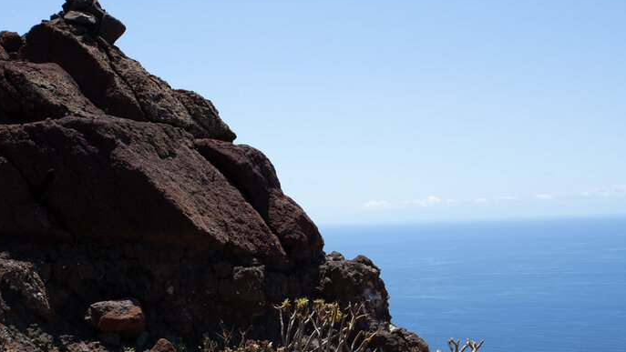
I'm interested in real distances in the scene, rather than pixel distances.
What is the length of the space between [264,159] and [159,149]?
2077 millimetres

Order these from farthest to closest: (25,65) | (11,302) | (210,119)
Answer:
(210,119) > (25,65) > (11,302)

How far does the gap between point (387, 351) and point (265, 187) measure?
3230mm

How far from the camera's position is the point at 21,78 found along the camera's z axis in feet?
32.0

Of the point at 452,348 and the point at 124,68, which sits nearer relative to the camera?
the point at 452,348

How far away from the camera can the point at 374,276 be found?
11.3m

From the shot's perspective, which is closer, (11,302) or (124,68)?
(11,302)

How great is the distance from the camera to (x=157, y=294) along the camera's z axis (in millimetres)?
9367

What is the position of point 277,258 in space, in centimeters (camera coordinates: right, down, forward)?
(-54, 127, 1056)

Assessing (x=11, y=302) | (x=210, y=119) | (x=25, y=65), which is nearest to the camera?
(x=11, y=302)

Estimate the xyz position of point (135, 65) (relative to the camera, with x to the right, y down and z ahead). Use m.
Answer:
(-2.90, -1.77, 11.62)

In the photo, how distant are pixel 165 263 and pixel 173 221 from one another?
0.61 meters

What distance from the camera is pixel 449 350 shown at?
9065mm

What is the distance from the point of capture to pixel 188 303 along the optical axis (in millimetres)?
9542

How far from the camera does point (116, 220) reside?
362 inches

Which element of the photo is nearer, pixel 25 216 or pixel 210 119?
pixel 25 216

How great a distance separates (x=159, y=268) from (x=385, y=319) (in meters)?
4.11

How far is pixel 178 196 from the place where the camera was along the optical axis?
31.4 ft

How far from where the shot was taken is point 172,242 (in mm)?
9519

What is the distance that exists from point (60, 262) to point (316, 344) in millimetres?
3610

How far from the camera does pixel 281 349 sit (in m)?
7.32

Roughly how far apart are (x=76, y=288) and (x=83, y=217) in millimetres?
929

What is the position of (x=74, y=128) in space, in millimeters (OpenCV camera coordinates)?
(-3179, -614, 9392)
